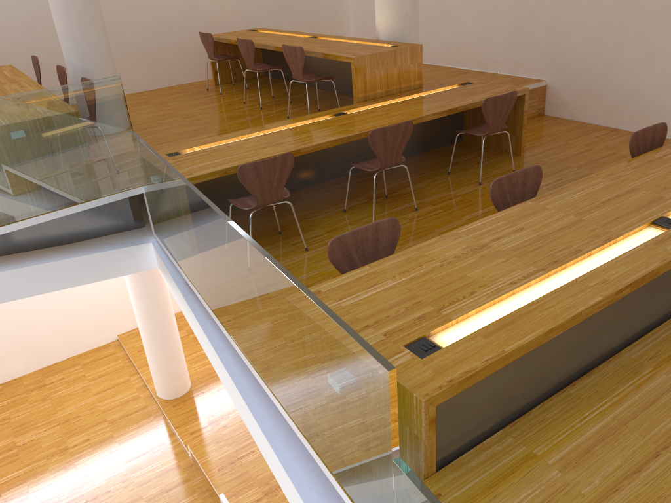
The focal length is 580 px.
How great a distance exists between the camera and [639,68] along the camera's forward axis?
544 centimetres

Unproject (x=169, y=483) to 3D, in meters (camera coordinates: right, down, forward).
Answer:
(-1.73, 2.41, 6.05)

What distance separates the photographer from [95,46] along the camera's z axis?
531 centimetres

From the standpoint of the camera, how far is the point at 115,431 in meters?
6.79

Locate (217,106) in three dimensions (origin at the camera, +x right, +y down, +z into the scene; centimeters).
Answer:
(-130, -159, 638)

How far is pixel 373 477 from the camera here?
1837 mm

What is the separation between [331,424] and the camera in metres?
2.04

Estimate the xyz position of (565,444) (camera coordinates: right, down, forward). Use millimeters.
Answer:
(739, 621, 1870)

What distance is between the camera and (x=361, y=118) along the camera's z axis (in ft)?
14.9

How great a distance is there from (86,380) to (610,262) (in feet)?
23.5

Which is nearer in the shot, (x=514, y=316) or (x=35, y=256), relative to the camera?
(x=514, y=316)

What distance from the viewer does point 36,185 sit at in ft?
12.3

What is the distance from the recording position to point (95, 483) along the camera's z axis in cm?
612

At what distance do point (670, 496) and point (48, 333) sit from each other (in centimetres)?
791

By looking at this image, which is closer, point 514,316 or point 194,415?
point 514,316

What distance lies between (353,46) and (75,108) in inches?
106

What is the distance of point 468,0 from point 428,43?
0.88 metres

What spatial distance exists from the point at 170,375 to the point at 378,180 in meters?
3.73

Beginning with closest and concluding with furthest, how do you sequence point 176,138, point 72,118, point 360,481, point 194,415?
point 360,481 < point 72,118 < point 176,138 < point 194,415

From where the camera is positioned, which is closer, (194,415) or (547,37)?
(547,37)

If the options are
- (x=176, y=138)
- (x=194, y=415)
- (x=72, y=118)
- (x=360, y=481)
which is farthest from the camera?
(x=194, y=415)

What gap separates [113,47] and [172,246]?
444 centimetres

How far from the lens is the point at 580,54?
5.89m
